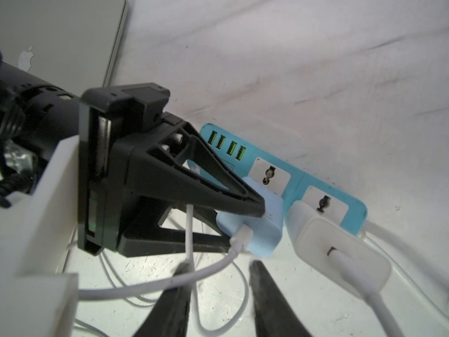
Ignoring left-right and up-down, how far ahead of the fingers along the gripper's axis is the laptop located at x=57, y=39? 256 mm
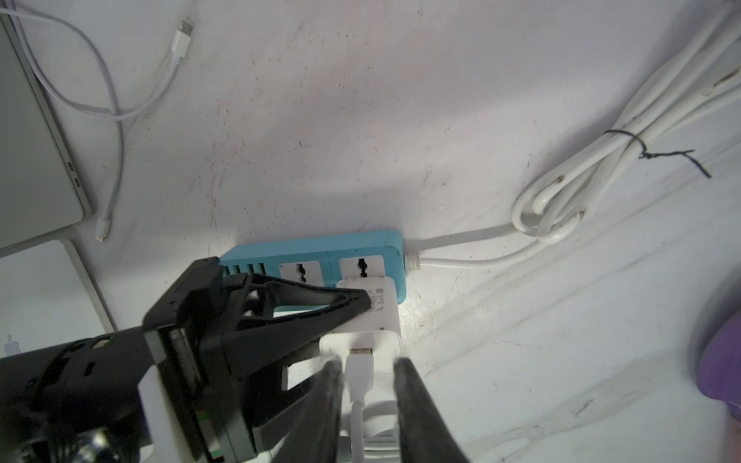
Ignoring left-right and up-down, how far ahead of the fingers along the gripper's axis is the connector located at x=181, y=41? 187 mm
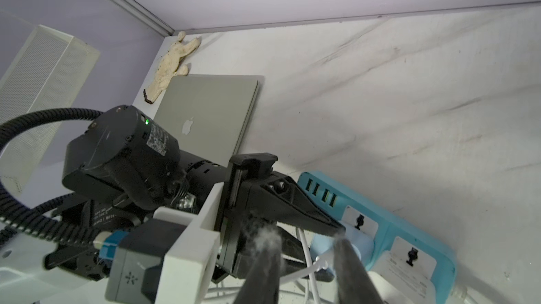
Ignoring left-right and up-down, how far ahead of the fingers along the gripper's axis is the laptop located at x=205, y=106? 367 mm
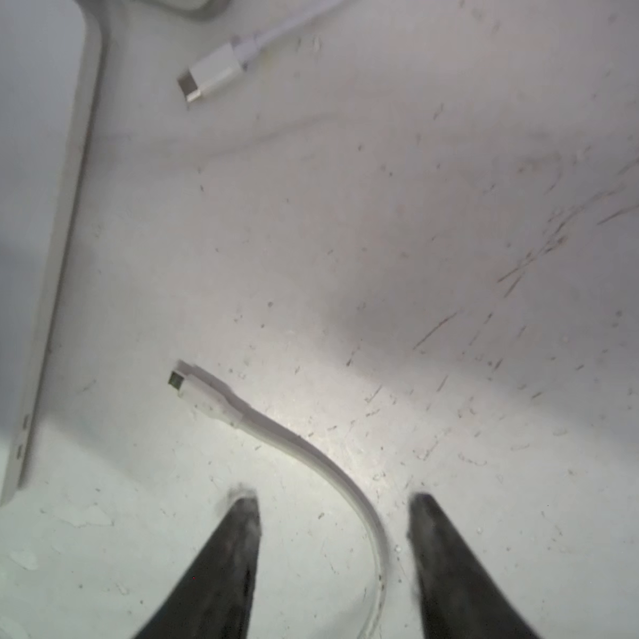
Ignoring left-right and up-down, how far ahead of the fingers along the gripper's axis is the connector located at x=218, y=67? 90 mm
